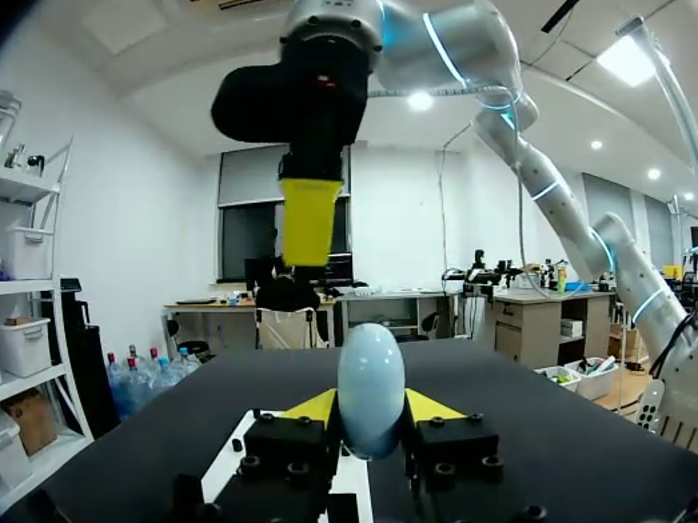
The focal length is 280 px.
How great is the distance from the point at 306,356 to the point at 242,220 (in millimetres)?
2873

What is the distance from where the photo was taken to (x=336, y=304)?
244.1 centimetres

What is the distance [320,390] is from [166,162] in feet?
9.60

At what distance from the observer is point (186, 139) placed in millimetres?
2501

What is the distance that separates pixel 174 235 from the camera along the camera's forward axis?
2536 millimetres

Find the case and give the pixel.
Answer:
(370, 387)

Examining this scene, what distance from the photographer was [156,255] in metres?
2.23

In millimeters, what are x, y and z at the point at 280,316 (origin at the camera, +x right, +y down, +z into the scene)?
(-450, 357, 1786)

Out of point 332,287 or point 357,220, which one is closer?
point 332,287

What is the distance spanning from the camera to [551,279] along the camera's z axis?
6.605 feet

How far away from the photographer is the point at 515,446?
211 millimetres

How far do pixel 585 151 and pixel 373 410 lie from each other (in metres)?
3.90

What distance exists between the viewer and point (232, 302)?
2.35m

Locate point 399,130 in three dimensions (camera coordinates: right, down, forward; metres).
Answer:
(0.513, -1.410, 2.732)

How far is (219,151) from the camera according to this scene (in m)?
2.97

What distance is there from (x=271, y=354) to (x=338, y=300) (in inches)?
63.62

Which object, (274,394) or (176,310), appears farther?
(176,310)

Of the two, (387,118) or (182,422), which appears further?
(387,118)
